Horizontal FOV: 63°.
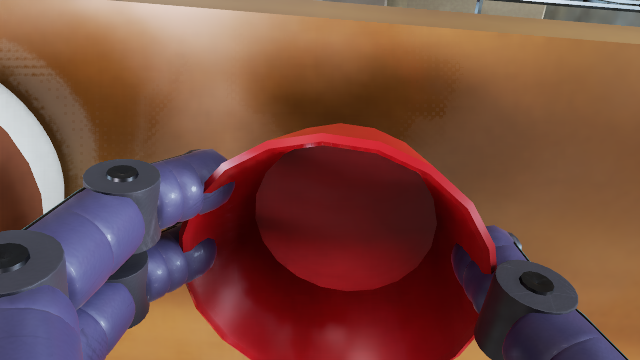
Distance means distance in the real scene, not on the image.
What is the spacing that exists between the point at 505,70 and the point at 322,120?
43 mm

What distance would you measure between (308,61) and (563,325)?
0.252ft

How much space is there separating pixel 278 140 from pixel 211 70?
0.174 feet

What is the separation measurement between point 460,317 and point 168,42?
86mm

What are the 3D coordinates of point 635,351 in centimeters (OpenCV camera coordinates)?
(9.3, 5.1, 15.5)

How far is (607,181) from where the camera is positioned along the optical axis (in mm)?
130

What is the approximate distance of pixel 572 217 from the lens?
0.136 metres

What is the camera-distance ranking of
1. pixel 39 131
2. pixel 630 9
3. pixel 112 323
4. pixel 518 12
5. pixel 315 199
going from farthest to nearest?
pixel 518 12, pixel 630 9, pixel 39 131, pixel 315 199, pixel 112 323

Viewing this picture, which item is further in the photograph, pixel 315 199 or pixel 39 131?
pixel 39 131

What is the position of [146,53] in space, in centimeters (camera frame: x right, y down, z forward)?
(-4.0, -2.9, 12.2)

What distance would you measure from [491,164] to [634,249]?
0.155ft

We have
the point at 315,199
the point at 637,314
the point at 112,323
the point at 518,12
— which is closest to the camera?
the point at 112,323

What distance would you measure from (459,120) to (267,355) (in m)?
0.069

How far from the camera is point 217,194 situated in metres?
0.085

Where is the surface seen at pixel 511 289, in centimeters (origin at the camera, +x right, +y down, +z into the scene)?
(2.8, 1.6, 7.6)

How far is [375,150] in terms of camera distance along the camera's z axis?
0.075 metres

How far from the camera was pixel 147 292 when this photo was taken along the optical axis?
8.6cm

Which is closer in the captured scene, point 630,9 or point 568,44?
point 568,44

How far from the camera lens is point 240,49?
120mm

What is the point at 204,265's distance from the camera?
93 millimetres

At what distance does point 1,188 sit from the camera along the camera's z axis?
0.363ft

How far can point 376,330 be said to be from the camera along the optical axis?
10.6cm
